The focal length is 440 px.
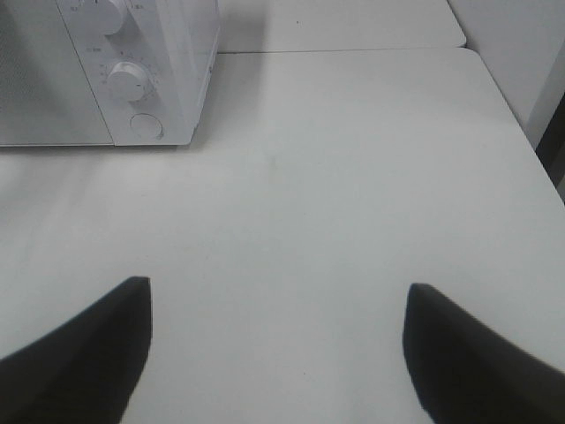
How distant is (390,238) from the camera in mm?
436

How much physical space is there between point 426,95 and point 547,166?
0.17 metres

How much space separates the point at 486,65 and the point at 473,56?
26 millimetres

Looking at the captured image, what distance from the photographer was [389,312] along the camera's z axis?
1.247ft

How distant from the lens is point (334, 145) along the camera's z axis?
53.7 centimetres

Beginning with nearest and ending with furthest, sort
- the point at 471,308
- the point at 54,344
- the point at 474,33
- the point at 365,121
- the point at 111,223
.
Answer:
the point at 54,344
the point at 471,308
the point at 111,223
the point at 365,121
the point at 474,33

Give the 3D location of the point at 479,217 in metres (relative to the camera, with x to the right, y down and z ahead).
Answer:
(0.199, 0.022, 0.449)

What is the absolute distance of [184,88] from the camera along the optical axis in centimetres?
49.7

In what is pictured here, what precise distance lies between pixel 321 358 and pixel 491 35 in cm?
52.8

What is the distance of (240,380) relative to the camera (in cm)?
34.5

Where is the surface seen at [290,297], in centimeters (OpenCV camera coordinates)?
(0.7, 9.0, 39.3)

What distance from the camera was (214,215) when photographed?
18.34 inches

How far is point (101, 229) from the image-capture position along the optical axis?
458mm

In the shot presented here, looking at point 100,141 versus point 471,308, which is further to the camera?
point 100,141

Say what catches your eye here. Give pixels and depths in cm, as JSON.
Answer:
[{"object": "microwave", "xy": [159, 53], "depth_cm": 44.4}]

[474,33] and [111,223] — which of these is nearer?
[111,223]

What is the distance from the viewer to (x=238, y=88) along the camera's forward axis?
24.77 inches

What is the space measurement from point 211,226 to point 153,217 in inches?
2.55
